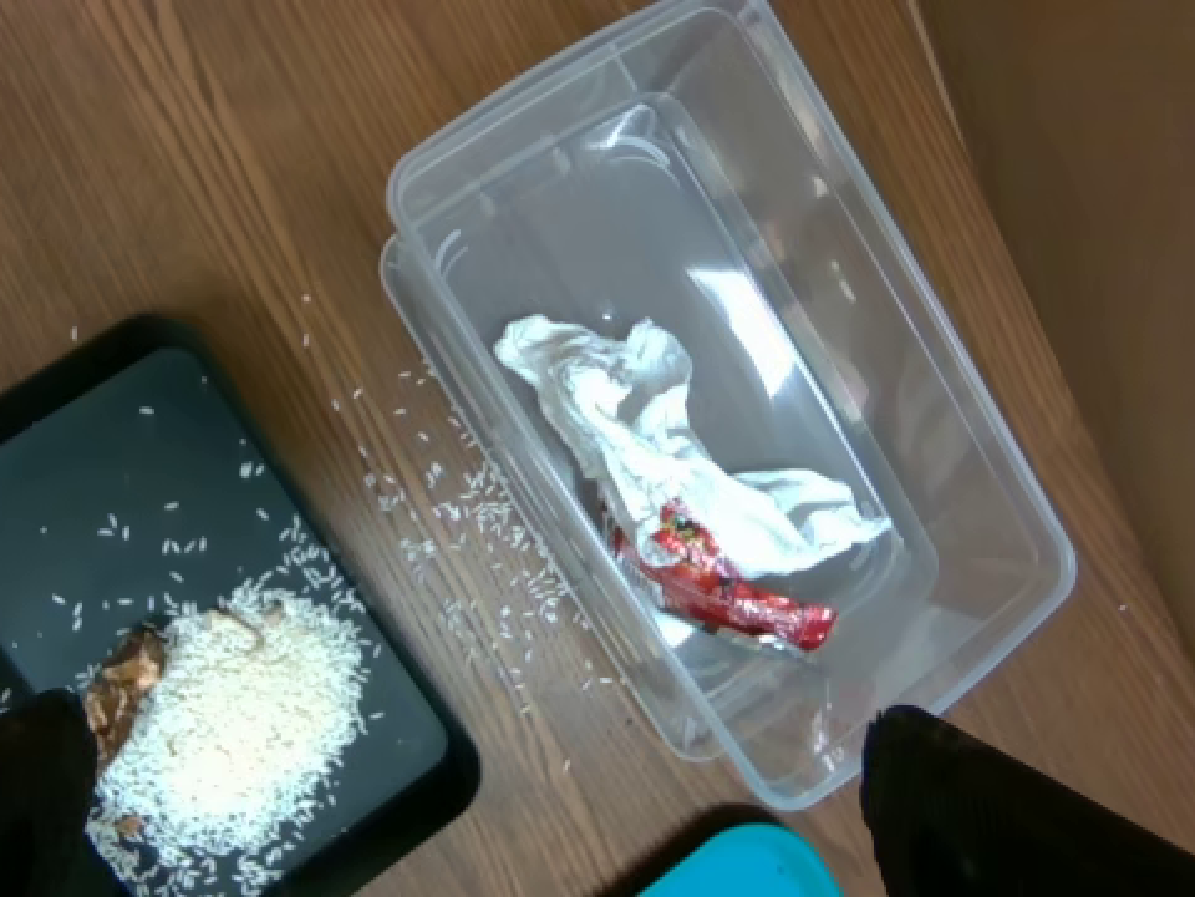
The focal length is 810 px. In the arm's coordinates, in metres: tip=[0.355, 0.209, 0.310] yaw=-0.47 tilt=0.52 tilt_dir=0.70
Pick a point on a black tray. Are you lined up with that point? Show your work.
Black tray: at (58, 459)
Spot straight below the gripper: (345, 528)
Gap right in the picture ≈ -0.133 m
Gap up in the picture ≈ 0.033 m
Picture right, in the arm's axes = (cos(yaw), sin(yaw)) = (cos(-0.47), sin(-0.47)) = (0.892, -0.453)
Picture up, in the arm's axes = (-sin(yaw), cos(yaw)) = (0.453, 0.892)
Move = gap right × picture right + gap up × picture up = -0.133 × (0.892, -0.453) + 0.033 × (0.453, 0.892) = (-0.104, 0.090) m
Target = tip + move = (0.355, 0.209) + (-0.104, 0.090) = (0.251, 0.299) m
Length of the move = √((-0.104)² + 0.090²) = 0.138 m
Lined up (within 0.02 m)? 0.138 ≥ 0.02, so no
